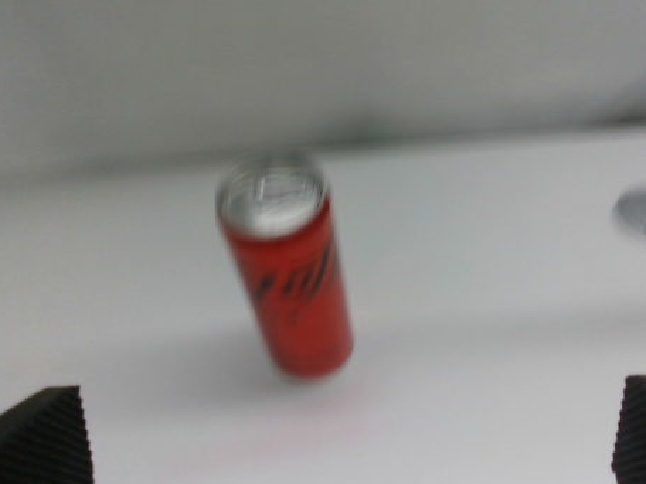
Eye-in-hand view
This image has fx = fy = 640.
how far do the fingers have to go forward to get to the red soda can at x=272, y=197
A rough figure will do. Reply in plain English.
Around 0.19m forward.

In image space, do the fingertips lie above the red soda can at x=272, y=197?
No.

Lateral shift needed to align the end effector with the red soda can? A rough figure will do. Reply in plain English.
Just about 0.04m left.

